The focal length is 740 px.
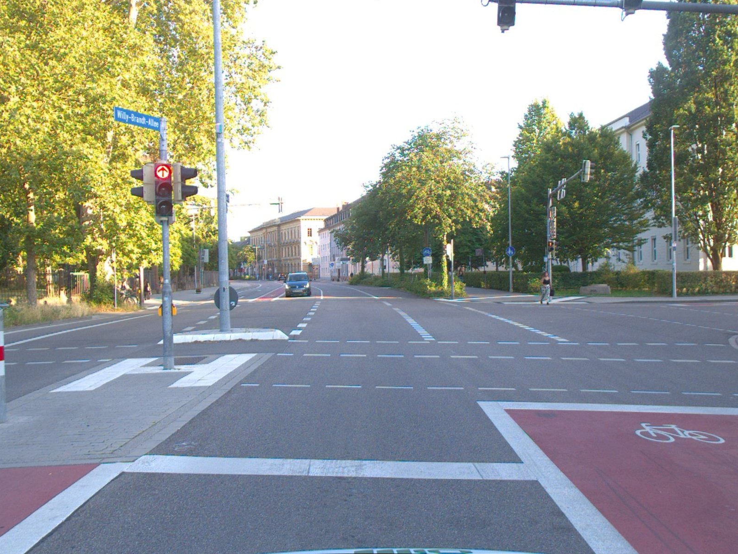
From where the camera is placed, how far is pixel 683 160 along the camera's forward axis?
139 feet

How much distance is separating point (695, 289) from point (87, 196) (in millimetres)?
31267

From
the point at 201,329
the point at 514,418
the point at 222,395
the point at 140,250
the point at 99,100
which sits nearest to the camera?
the point at 514,418

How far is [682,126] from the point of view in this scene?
4287 centimetres

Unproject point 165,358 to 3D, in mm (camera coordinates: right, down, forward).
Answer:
(-3830, 1464, 14040)

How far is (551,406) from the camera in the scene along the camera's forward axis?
28.5ft

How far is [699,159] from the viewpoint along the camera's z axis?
42177mm

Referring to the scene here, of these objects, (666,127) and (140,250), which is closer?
(140,250)

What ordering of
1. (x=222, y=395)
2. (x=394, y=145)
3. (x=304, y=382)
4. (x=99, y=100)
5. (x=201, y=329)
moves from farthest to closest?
(x=394, y=145)
(x=99, y=100)
(x=201, y=329)
(x=304, y=382)
(x=222, y=395)

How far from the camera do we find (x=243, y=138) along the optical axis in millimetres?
44188

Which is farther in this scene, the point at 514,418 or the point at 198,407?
the point at 198,407

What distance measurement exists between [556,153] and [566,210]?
557cm

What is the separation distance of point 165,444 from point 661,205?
42.8 m

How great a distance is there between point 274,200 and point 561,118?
2493 centimetres

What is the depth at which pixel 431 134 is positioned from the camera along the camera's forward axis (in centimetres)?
5210

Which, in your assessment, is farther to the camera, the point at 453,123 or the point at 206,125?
the point at 453,123

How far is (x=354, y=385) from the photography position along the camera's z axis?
10162 millimetres

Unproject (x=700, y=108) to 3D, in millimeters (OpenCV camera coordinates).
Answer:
(18332, -8858, 40967)

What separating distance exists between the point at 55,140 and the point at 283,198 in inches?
598

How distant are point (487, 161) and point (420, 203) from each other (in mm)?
4565

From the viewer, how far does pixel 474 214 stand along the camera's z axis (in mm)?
53358

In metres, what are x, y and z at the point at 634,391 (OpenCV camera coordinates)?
(3.55, 1.46, 9.92)

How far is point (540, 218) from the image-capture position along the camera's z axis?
47.9 meters
